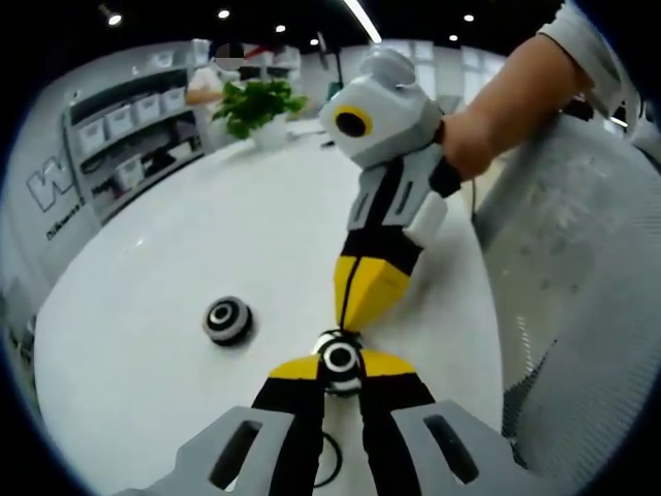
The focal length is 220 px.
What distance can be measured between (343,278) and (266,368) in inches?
3.36

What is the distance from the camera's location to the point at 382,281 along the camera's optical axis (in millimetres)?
122

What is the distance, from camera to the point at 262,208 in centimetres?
33.0

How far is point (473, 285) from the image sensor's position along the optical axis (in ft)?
0.564

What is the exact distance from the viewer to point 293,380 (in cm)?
8.3

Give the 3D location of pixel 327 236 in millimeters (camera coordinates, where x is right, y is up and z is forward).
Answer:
(-10, 21, 251)

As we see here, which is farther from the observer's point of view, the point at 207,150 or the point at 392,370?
the point at 207,150

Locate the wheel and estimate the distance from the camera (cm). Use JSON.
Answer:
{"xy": [341, 358], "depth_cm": 11.9}

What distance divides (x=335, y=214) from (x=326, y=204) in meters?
0.034

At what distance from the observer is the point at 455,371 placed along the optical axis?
0.118 metres

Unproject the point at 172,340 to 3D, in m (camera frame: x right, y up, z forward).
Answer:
(-0.155, -0.081, 0.153)

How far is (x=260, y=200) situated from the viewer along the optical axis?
0.352 m

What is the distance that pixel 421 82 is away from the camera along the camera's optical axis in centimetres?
344.7

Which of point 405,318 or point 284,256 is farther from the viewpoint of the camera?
point 284,256

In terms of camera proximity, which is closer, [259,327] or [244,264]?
[259,327]

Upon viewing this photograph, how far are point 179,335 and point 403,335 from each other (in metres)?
0.198

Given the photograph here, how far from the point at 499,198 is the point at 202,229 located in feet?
1.412

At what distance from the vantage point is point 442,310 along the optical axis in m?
0.158
